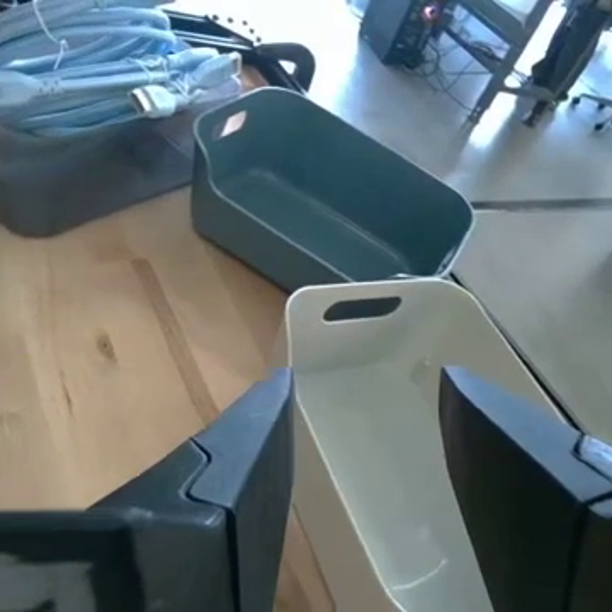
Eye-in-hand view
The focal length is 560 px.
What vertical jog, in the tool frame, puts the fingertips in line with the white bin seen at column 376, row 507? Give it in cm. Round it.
down by 16 cm

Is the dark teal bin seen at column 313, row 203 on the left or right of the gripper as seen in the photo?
left

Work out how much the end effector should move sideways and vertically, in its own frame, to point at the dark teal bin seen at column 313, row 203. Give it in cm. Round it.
left by 2 cm, down by 4 cm

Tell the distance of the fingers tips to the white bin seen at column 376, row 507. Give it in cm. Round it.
about 23 cm

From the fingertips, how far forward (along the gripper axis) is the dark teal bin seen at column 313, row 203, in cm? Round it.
about 40 cm

